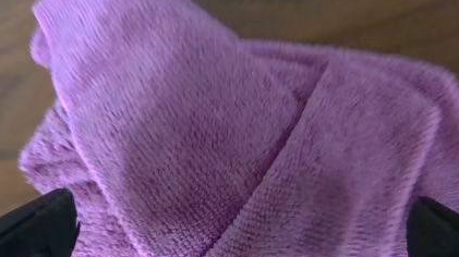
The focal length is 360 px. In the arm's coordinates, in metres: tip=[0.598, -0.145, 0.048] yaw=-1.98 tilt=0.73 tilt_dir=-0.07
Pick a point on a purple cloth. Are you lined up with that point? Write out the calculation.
Purple cloth: pixel (244, 154)
Spot straight below the gripper: (258, 215)
Offset right in the picture ≈ -0.006 m
Offset up in the picture ≈ 0.020 m
Picture right, in the arm's axes = (cos(yaw), sin(yaw)) = (cos(-1.98), sin(-1.98)) = (-0.398, -0.917)
Picture up, in the arm's axes = (-sin(yaw), cos(yaw)) = (0.917, -0.398)
Move = offset right × picture right + offset up × picture up = -0.006 × (-0.398, -0.917) + 0.020 × (0.917, -0.398) = (0.021, -0.002) m
Goal = tip + move = (0.598, -0.145) + (0.021, -0.002) = (0.619, -0.147) m
Distance to move = √(0.021² + (-0.002)²) = 0.021 m
Lined up (within 0.02 m)? 0.021 ≥ 0.02, so no
